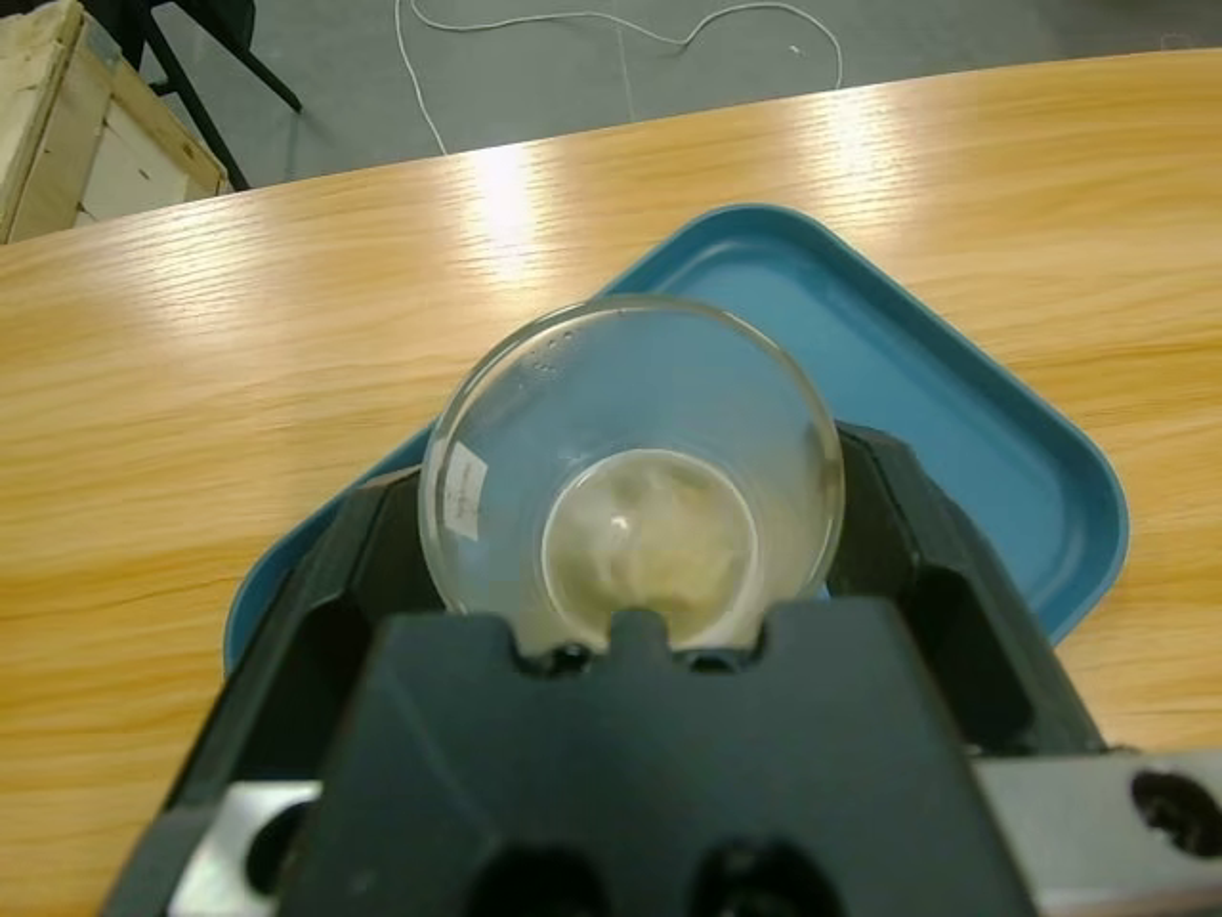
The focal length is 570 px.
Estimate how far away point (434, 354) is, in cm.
20.9
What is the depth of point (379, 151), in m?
1.238
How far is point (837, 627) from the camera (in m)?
0.056
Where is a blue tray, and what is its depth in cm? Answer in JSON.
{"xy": [955, 383], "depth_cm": 18.2}
